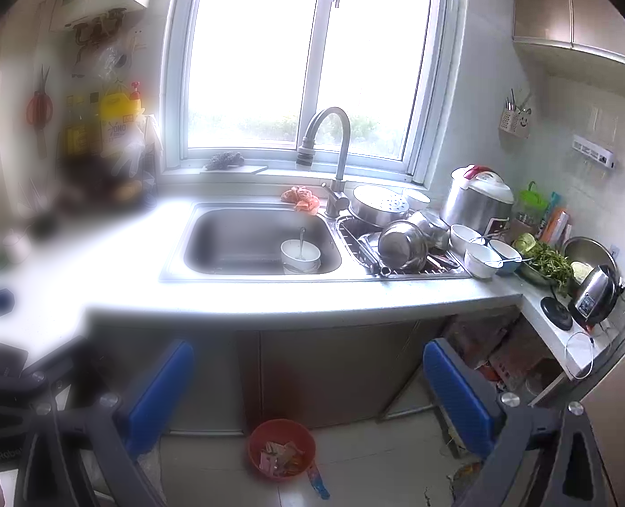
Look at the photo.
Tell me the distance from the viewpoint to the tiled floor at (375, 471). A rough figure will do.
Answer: About 31 inches from the camera.
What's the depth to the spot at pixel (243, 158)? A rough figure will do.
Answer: 33 inches, roughly.
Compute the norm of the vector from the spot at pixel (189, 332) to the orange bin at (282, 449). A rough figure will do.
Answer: Best guess: 27 inches.
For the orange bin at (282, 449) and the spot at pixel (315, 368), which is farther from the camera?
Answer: The orange bin at (282, 449) sits farther back.
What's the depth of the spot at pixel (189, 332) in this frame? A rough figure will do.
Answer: Roughly 16 inches from the viewpoint.
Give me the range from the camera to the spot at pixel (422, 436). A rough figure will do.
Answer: I'd estimate 37 inches.
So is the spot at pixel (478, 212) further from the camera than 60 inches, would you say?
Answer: No.
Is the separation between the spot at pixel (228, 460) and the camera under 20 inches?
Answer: No.
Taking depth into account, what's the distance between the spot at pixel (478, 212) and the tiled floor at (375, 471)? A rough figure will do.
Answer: Estimated: 40 inches.
